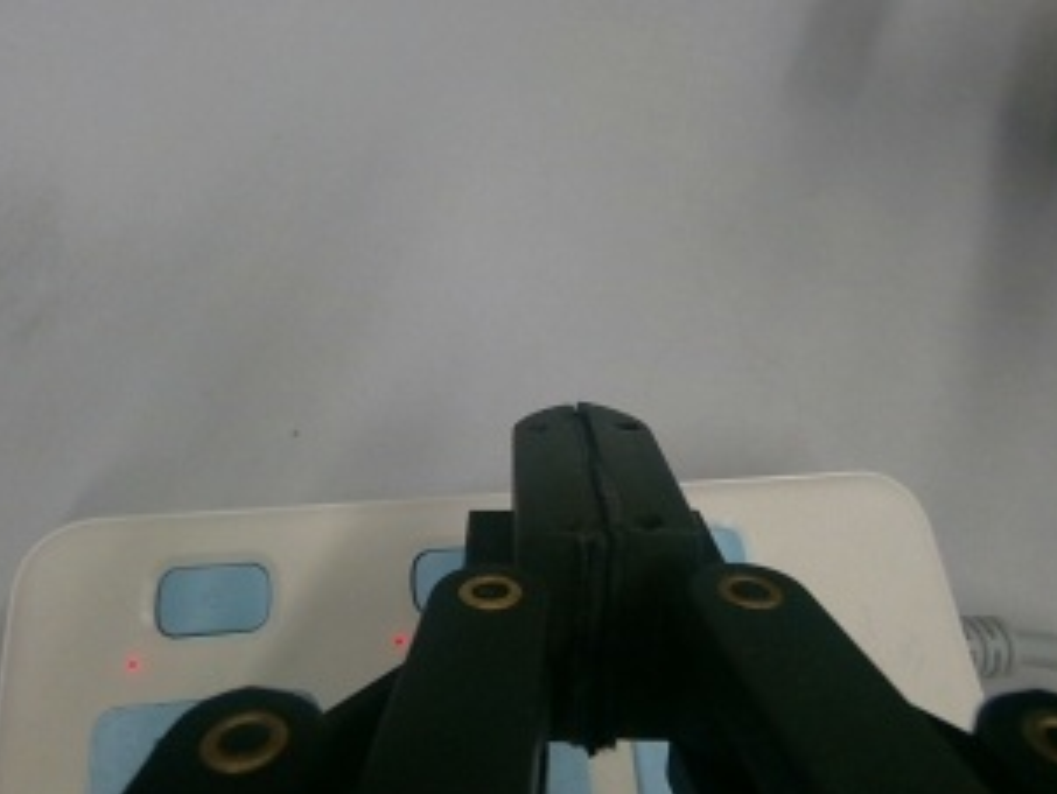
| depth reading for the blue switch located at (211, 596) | 128 mm |
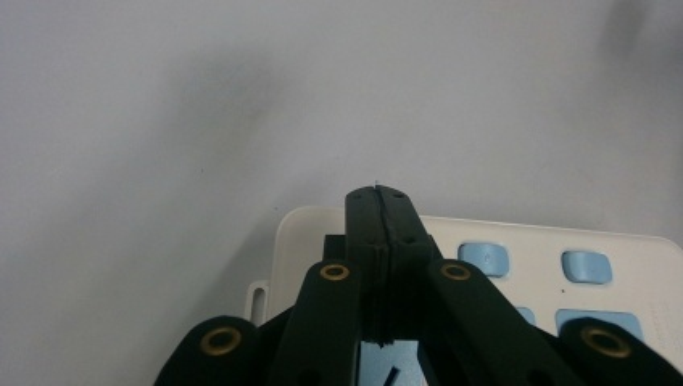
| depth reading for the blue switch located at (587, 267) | 132 mm |
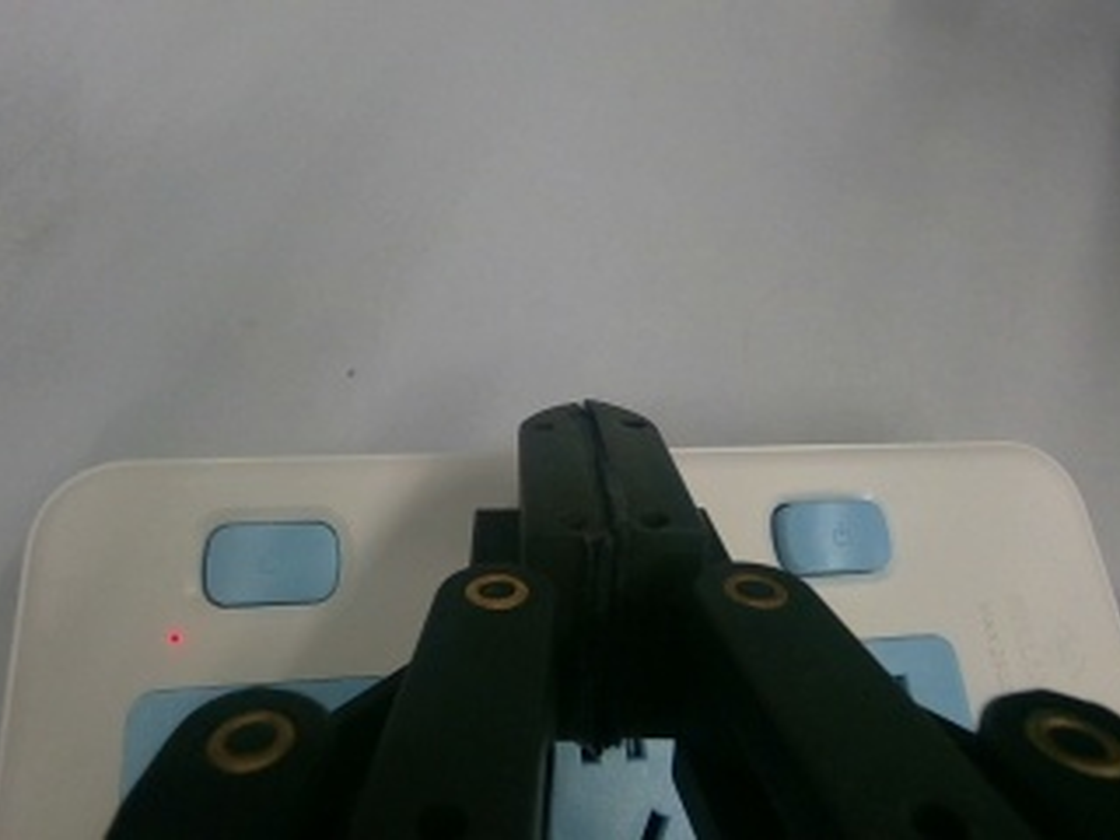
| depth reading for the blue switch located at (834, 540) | 120 mm |
